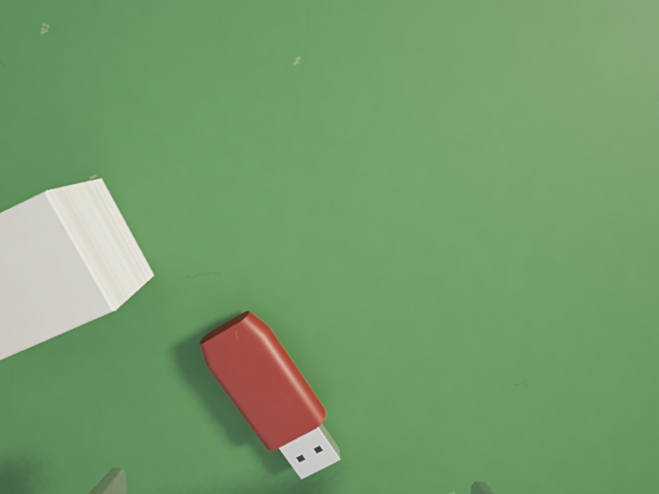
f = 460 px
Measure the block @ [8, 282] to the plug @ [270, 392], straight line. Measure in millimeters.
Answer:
62
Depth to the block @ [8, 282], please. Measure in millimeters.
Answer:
86
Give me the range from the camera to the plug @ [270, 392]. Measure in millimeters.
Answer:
112
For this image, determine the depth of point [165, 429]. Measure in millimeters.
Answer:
122
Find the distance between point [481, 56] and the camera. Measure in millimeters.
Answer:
102
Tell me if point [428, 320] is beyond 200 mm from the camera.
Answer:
no
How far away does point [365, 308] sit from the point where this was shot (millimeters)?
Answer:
116
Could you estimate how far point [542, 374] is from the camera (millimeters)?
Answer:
122
